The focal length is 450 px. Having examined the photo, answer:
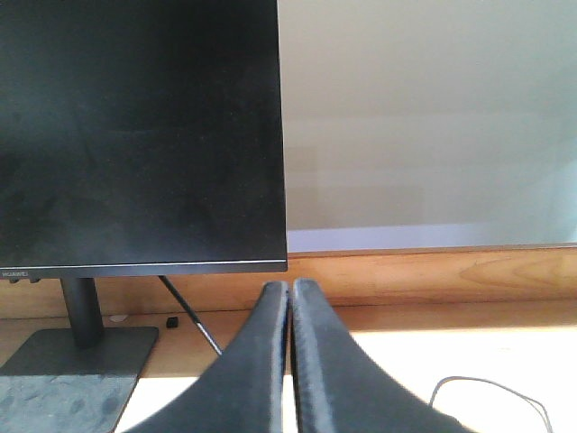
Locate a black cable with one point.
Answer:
[183, 302]

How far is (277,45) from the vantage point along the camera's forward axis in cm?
39.9

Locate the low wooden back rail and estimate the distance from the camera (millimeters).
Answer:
(432, 275), 649 millimeters

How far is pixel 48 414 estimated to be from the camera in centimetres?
47.1

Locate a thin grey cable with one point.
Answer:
[495,383]

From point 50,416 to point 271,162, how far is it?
0.356m

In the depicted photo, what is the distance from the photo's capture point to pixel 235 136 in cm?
41.4

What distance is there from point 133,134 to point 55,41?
10.0cm

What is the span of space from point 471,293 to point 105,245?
1.664 ft

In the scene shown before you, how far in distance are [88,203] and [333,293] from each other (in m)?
0.368

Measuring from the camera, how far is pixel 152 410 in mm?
485

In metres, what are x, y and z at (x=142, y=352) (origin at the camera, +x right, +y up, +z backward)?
(-0.190, -0.192, -0.567)

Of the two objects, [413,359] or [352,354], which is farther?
[413,359]

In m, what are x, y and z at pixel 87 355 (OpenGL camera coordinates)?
(-0.258, -0.195, -0.563)

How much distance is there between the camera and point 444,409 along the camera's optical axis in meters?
0.479

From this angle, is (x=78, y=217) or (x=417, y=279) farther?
(x=417, y=279)

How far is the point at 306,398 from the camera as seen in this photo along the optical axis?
0.246 feet

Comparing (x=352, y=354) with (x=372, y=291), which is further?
(x=372, y=291)

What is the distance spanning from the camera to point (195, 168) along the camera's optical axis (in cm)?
42.1

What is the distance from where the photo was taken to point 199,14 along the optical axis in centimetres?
38.4
